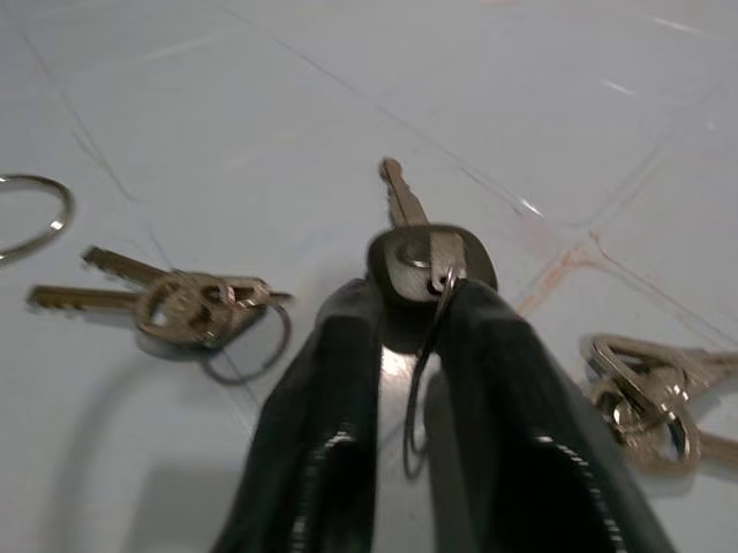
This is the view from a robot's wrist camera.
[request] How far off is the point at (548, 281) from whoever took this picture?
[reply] 134 millimetres
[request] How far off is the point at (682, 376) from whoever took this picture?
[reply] 110 millimetres
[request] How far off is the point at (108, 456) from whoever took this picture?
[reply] 102 millimetres
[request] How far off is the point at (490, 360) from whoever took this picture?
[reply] 72 millimetres
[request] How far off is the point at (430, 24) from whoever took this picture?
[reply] 279 millimetres
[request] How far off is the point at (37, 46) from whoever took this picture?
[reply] 259 millimetres
